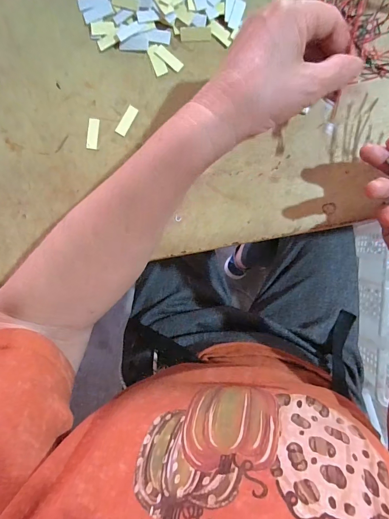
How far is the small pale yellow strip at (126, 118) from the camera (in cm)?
29.3
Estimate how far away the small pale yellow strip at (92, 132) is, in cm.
29.3
